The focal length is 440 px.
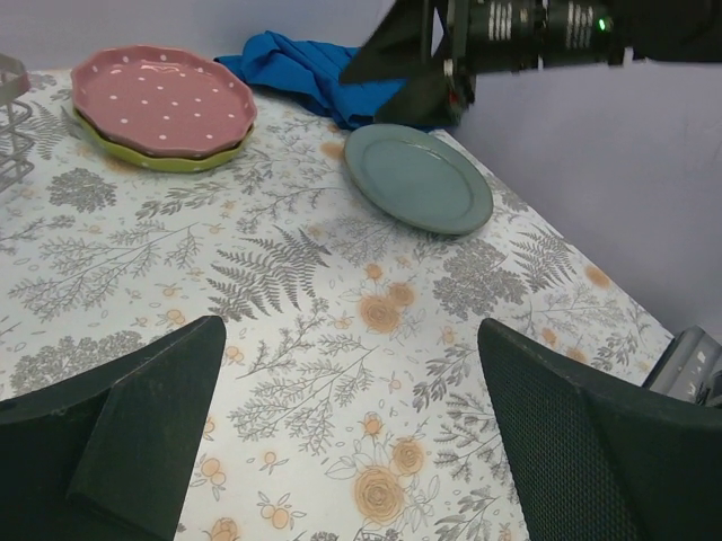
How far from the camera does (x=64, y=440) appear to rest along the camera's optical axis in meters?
0.07

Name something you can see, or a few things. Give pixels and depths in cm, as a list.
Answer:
- pink scalloped plate [161, 98]: 51.1 cm
- grey-teal plate [419, 177]: 61.5 cm

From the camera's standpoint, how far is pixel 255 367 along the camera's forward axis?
372 millimetres

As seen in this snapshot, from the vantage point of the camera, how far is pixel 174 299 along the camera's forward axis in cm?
38.7

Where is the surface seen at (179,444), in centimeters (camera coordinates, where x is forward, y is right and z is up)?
(11.5, -4.5, -4.4)

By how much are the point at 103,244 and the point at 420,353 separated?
0.31 m

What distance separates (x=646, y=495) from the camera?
0.210 ft

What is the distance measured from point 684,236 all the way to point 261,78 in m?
0.62

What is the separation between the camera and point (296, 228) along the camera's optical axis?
490mm

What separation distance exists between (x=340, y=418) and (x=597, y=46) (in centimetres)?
34.5

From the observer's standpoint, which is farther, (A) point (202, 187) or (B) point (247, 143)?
(B) point (247, 143)

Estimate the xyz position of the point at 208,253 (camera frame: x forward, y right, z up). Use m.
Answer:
(0.430, -0.140, 0.021)

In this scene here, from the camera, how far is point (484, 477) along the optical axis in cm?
37.7

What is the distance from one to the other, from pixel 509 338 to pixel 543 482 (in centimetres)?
3.7

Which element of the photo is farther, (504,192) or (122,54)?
(504,192)

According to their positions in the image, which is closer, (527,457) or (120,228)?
(527,457)

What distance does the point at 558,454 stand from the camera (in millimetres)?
91

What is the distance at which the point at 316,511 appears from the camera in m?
0.32
